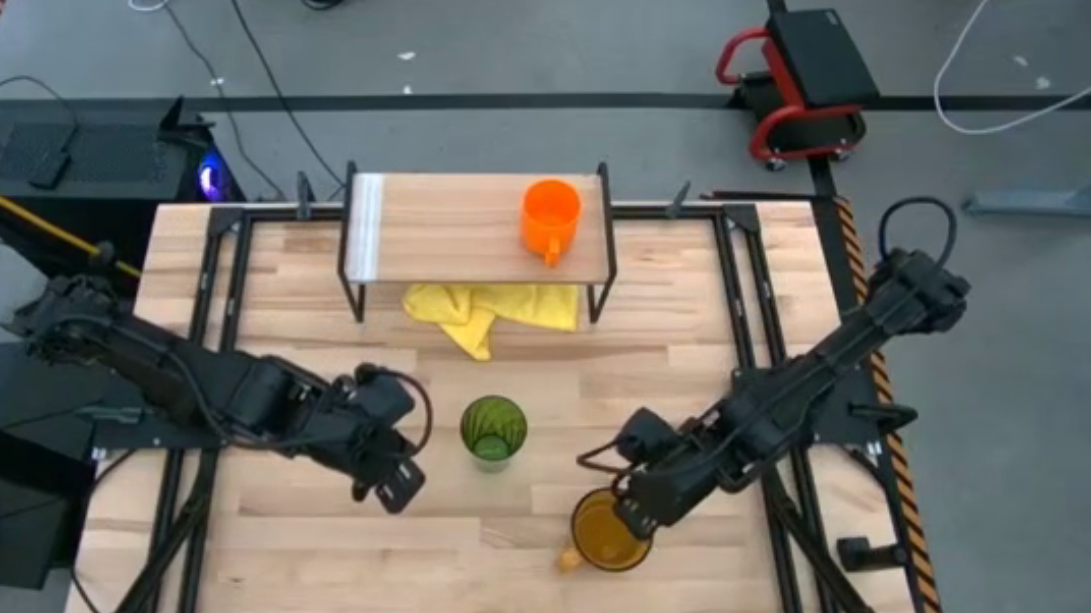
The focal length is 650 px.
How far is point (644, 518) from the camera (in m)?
0.746
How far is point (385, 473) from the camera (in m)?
0.694
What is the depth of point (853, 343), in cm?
64.2
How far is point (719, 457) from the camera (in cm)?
65.9
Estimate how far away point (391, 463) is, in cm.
69.3
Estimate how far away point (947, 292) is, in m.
0.673
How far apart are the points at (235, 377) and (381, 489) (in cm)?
19.9
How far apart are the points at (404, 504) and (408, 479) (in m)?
0.032
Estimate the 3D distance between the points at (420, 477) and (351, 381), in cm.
15.9
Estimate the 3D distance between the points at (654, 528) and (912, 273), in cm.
39.3
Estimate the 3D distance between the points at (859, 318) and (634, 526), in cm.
32.8
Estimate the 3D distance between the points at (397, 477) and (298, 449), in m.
0.109
